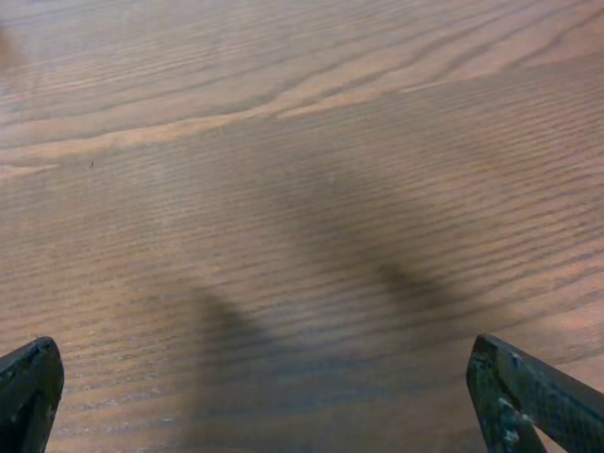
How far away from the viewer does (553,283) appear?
183 millimetres

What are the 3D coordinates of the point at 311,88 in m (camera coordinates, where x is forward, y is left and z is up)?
(0.265, -0.005, 0.089)

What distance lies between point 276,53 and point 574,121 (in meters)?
0.186

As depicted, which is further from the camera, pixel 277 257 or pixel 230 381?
pixel 277 257

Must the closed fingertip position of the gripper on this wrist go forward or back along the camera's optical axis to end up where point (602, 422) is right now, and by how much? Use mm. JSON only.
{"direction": "back", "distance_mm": 29}

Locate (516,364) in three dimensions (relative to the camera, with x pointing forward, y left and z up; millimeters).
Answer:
(84, -41, -27)

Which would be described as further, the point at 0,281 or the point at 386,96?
the point at 386,96

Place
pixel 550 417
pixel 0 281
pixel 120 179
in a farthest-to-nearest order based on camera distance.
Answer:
1. pixel 120 179
2. pixel 0 281
3. pixel 550 417

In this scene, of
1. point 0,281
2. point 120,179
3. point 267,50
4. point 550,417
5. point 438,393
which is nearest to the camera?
point 550,417

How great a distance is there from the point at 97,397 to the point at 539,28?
1.115 feet

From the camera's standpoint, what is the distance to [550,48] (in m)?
0.274

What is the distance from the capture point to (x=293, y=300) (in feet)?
0.599

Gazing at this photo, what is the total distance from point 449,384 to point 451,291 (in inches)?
1.56

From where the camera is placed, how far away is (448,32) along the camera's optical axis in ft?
0.956

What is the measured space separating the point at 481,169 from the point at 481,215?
30 mm

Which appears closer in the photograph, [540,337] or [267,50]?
[540,337]

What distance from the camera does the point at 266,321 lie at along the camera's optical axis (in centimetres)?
17.7

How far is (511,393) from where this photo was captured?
0.085 metres

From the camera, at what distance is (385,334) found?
0.173 m

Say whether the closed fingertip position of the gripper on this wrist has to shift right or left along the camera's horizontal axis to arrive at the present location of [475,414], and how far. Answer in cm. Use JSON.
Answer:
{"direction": "right", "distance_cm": 7.3}

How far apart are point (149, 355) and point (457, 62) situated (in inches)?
9.93

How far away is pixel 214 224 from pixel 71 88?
0.176m

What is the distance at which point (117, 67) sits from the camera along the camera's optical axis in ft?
0.965

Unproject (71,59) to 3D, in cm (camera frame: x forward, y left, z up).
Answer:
(30.4, 18.3, 13.3)

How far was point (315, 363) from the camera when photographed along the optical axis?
16.7 centimetres

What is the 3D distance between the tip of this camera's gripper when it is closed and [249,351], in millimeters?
79

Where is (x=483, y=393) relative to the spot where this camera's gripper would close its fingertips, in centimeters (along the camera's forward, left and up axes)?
(0.1, -5.1, -0.3)
